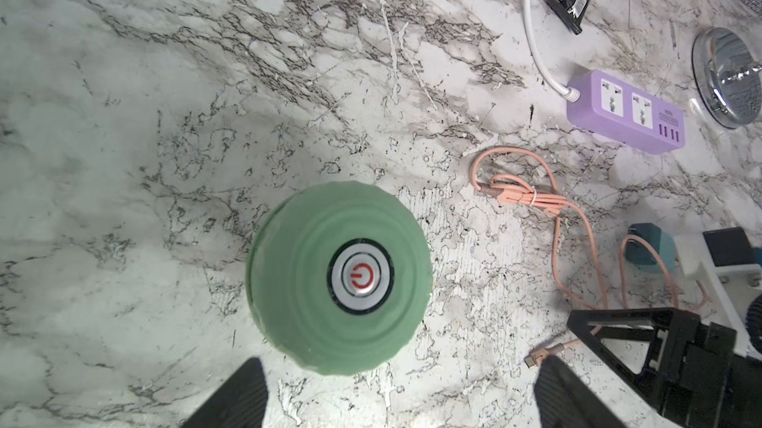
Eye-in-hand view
(1) To aim at the green grinder, where should the TCP go, across and up or down?
Solution: 2 cm to the left, 0 cm up
(2) Lateral offset, tool tip to the purple power strip?
Solution: 23 cm to the right
(3) Along the direction of approach, how far does the green grinder lie ahead of the tips?
Solution: 4 cm
(4) I need the approach-axis distance from the fingertips to the purple power strip.
Solution: 29 cm
